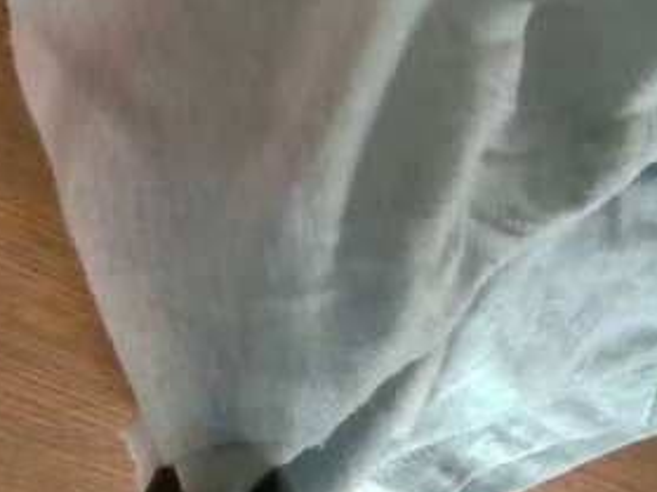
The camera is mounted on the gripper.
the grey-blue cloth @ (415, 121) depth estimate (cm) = 19.4
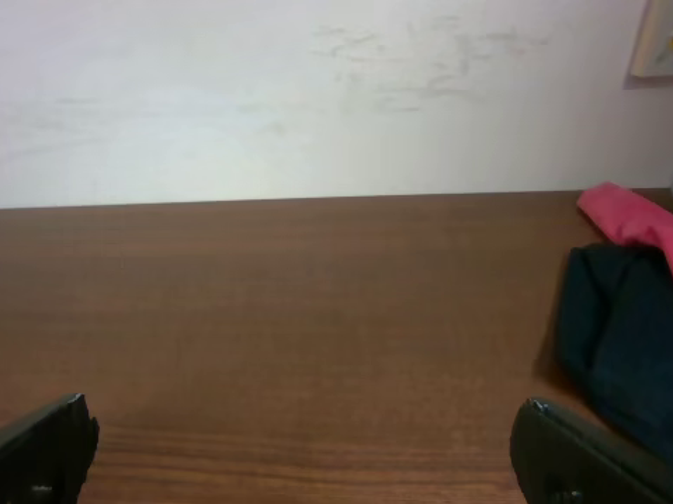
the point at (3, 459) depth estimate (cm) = 6.4
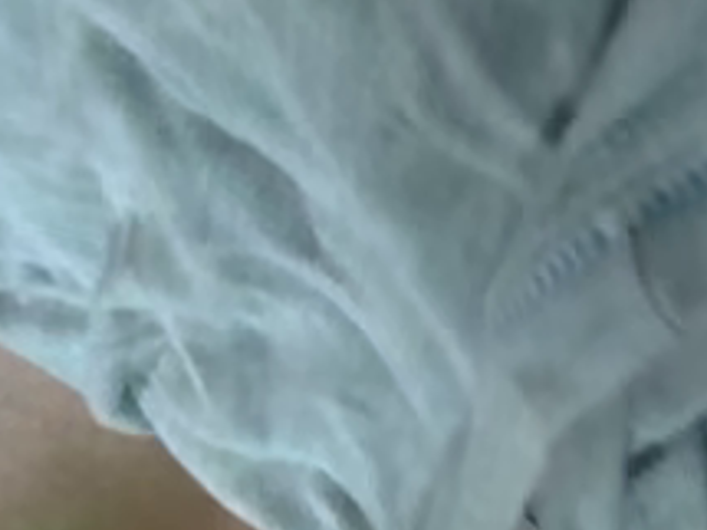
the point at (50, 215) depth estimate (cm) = 18.7
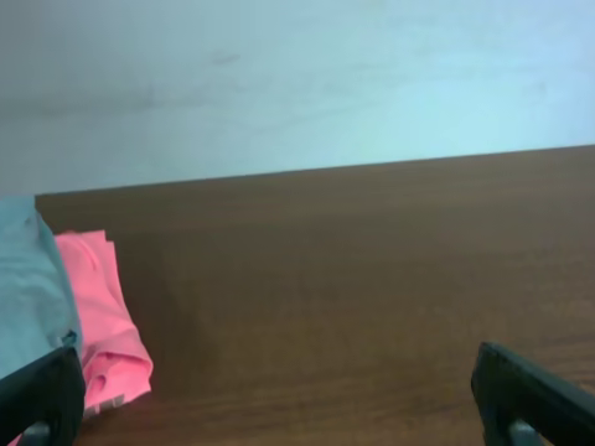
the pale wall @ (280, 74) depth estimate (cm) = 56.6
